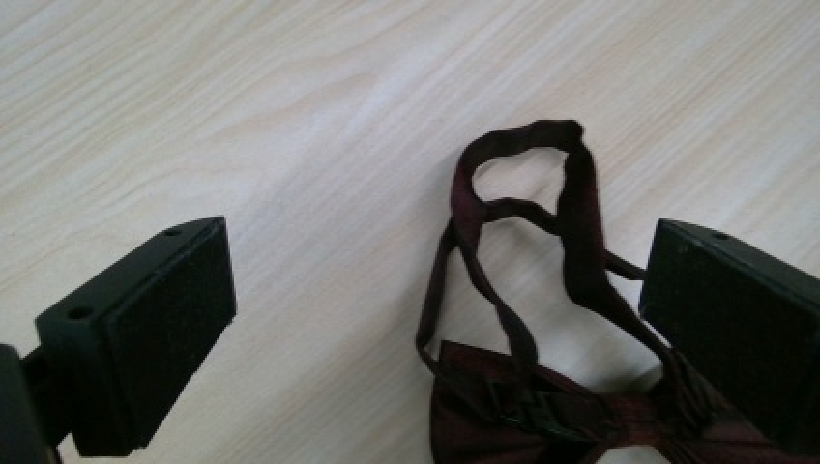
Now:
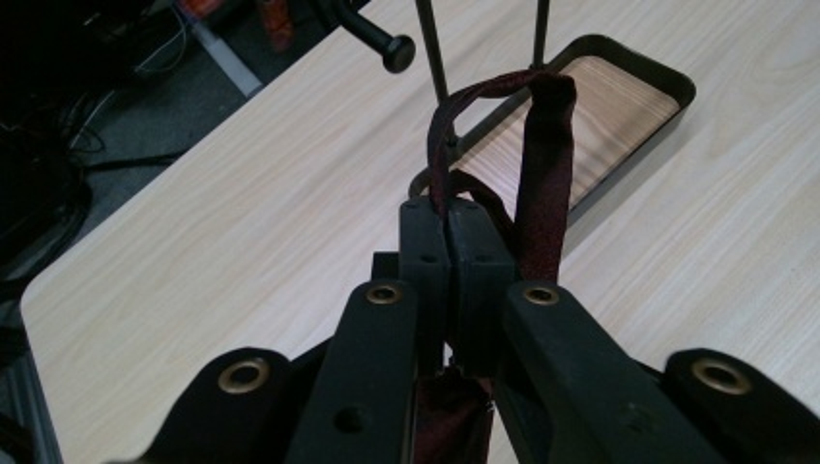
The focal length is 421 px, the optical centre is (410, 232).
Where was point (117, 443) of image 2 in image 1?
out of view
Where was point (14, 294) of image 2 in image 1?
out of view
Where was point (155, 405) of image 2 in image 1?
out of view
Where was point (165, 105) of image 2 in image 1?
out of view
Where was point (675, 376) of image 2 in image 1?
on the gripper
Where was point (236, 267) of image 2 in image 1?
out of view
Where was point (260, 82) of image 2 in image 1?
out of view
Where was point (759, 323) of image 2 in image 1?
[726, 42]
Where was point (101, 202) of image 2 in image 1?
out of view
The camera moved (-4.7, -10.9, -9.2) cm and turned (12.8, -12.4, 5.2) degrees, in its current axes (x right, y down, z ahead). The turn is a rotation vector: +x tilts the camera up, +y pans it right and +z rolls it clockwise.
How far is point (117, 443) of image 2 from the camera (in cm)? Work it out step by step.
Same point in image 1: out of view, so can't triangulate
Depth ~ 31.2 cm
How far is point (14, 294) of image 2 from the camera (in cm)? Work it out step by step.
Same point in image 1: out of view, so can't triangulate
Depth ~ 105.2 cm
